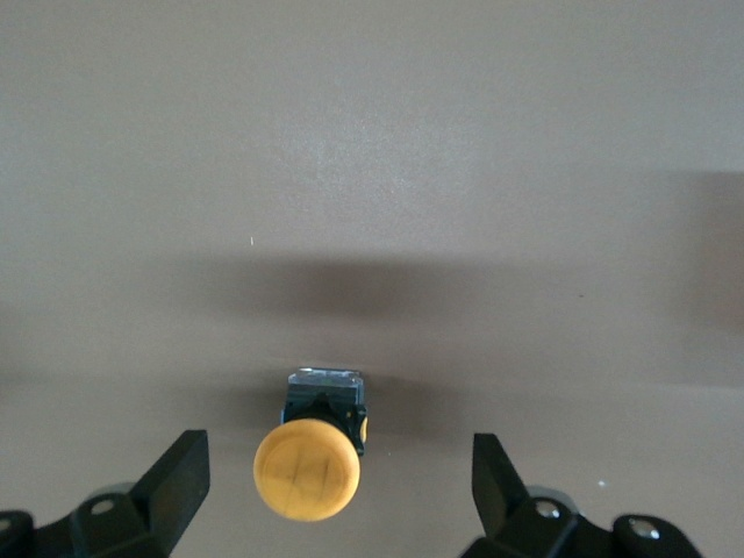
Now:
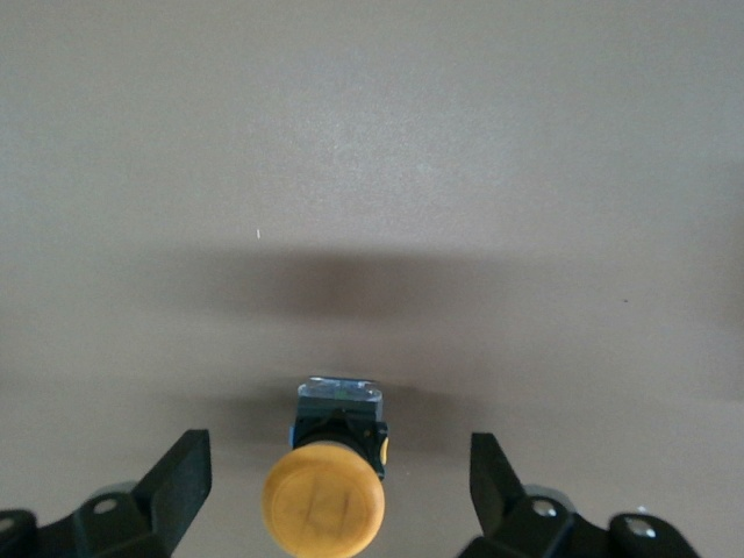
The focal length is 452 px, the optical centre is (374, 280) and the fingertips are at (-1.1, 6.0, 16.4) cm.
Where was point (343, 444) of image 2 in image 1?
[325, 421]
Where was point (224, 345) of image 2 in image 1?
[223, 341]
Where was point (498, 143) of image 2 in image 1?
[463, 157]
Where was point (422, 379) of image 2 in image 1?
[402, 370]
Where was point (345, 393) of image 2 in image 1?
[330, 381]
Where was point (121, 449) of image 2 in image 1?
[129, 436]
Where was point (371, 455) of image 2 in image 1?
[352, 433]
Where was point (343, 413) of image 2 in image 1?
[326, 396]
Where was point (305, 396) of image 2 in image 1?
[294, 384]
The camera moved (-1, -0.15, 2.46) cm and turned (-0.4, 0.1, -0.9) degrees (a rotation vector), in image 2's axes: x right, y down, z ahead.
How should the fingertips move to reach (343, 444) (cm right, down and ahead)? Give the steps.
Match in image 1: (325, 421)
Lens distortion: small
With the camera's turn undone = (325, 421) rotated by (0.4, -0.1, 0.9) degrees = (322, 417)
Disparity in y = 417 − 444 = -27 px
Pixels from centre = 417 − 280 = 137 px
Depth = (focal length × move down − pixels from centre × move ahead) ÷ disparity = (452 × (-0.15) − 137 × 2.46) ÷ (-27) = (-67.8 − 337.02) ÷ (-27) = -404.82 ÷ (-27) = 15.0 cm
Right of the camera = (x − centre x) × depth ÷ focal length = (343 − 374) × 15.0 ÷ 452 = -1.0 cm
Down from the camera = (y − centre y) × depth ÷ focal length = (444 − 280) × 15.0 ÷ 452 = 5.4 cm
Offset = (right, down, depth) − fingertips = (-1.0, 5.4, 15.0) − (-1.1, 6.0, 16.4) = (0.1, -0.6, -1.4) cm
Between the fingers? yes
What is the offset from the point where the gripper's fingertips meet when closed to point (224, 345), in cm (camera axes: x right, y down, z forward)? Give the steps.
Match in image 1: (223, 341)
Lens distortion: small
With the camera's turn undone = (223, 341) rotated by (0.4, -0.1, 0.9) degrees = (221, 335)
Disparity in y = 335 − 345 = -10 px
Pixels from centre = 335 − 280 = 55 px
Depth = (focal length × move down − pixels from centre × move ahead) ÷ disparity = (452 × (-0.15) − 55 × 2.46) ÷ (-10) = (-67.8 − 135.3) ÷ (-10) = -203.1 ÷ (-10) = 20.3 cm
Right of the camera = (x − centre x) × depth ÷ focal length = (224 − 374) × 20.3 ÷ 452 = -6.7 cm
Down from the camera = (y − centre y) × depth ÷ focal length = (345 − 280) × 20.3 ÷ 452 = 2.9 cm
Offset = (right, down, depth) − fingertips = (-6.7, 2.9, 20.3) − (-1.1, 6.0, 16.4) = (-5.6, -3.1, 3.9) cm
Between the fingers? no
